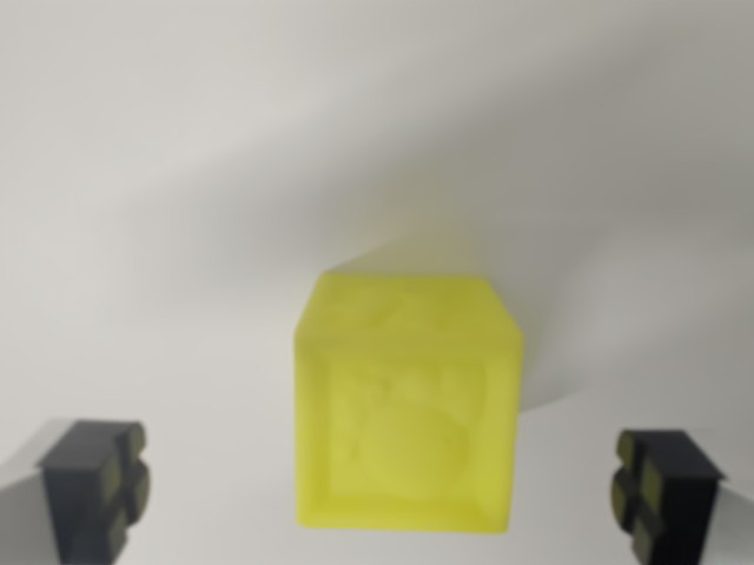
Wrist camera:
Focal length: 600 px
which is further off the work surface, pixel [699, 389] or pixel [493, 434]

pixel [493, 434]

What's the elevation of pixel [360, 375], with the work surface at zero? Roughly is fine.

53 mm

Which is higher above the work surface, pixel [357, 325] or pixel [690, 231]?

pixel [357, 325]

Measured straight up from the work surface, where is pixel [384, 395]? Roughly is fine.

53 mm

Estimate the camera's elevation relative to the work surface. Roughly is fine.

183 mm

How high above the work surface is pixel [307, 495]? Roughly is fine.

53 mm

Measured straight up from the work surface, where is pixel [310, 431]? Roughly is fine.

52 mm

